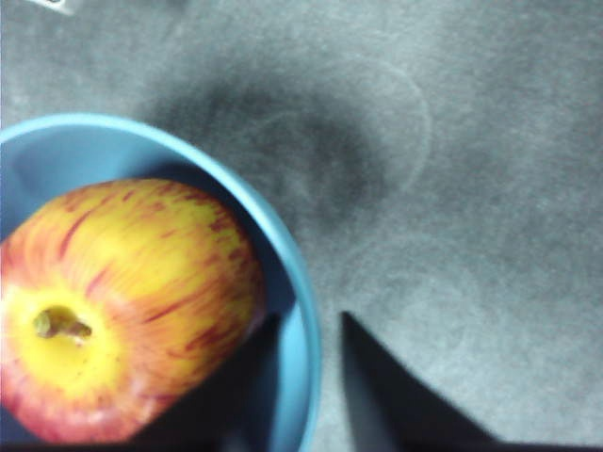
the surface at 82,195 camera depth	4.0 in
the bowl at 95,127 camera depth	3.9 in
the apple at 114,301 camera depth	3.7 in
the surface at 146,189 camera depth	4.3 in
the surface at 504,121 camera depth	5.2 in
